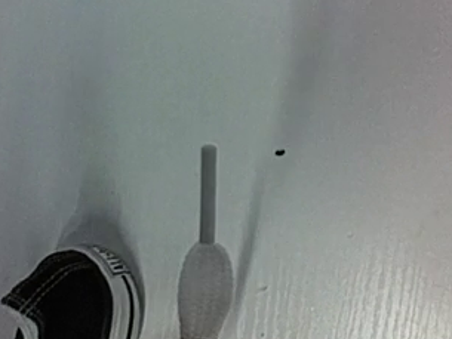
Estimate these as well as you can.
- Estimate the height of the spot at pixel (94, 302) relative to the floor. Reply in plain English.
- Its height is 3.3 cm.
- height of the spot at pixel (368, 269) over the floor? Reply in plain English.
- It's 0.0 cm up.
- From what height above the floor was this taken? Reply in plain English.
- The camera is at 23.3 cm.
